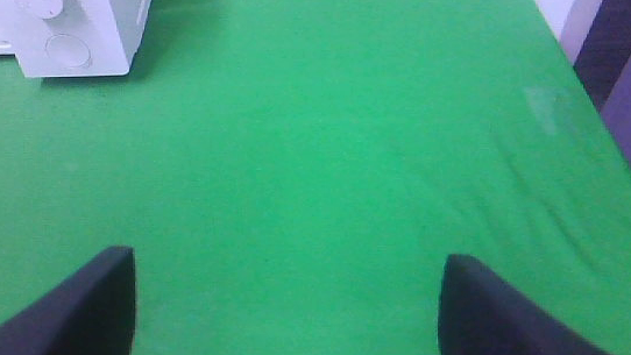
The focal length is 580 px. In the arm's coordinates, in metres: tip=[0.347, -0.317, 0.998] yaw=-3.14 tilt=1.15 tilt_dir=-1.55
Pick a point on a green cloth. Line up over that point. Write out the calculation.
Green cloth: pixel (344, 111)
Where the gripper would land: below the image
Gap right in the image: about 0.044 m
Gap up in the image: about 0.304 m
Image right, in the arm's axes = (cos(yaw), sin(yaw)) = (cos(-3.14), sin(-3.14)) = (-1.000, -0.002)
Image up, in the arm's axes = (-sin(yaw), cos(yaw)) = (0.002, -1.000)
Move = gap right * image right + gap up * image up = 0.044 * (-1.000, -0.002) + 0.304 * (0.002, -1.000) = (-0.043, -0.304) m
Goal = tip + move = (0.347, -0.317) + (-0.043, -0.304) = (0.304, -0.621) m
Distance to move = sqrt((-0.043)^2 + (-0.304)^2) = 0.307 m
Lined up already (within 0.02 m)? 0.307 >= 0.02, so no
